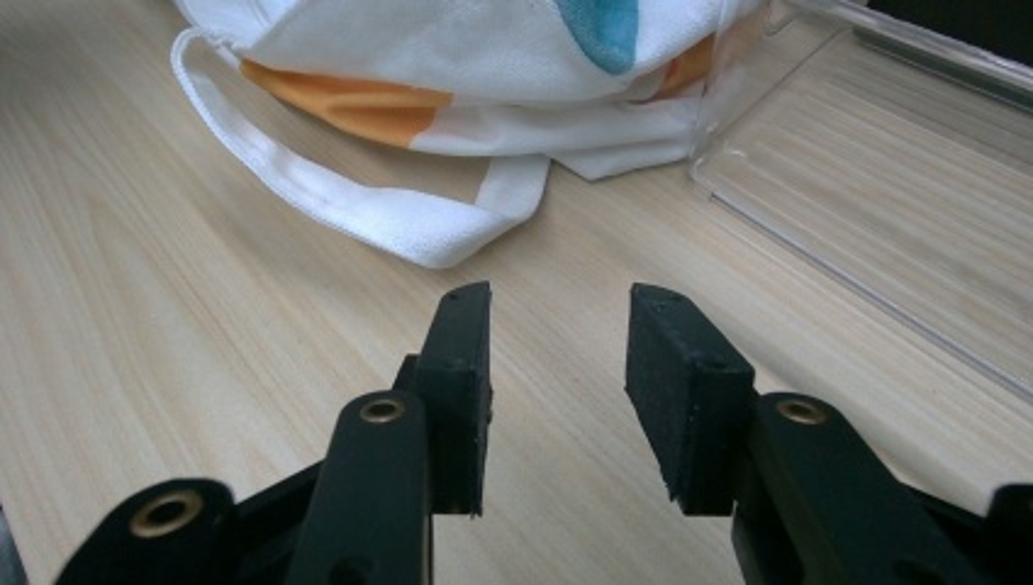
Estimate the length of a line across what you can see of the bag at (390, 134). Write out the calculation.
Real span ≈ 15.3 cm
Edge pixels: (215, 134), (693, 134)
Span in the image = 693 - 215 = 478 px
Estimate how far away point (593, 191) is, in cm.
19.0
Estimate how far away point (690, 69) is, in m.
0.170
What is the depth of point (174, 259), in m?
0.200
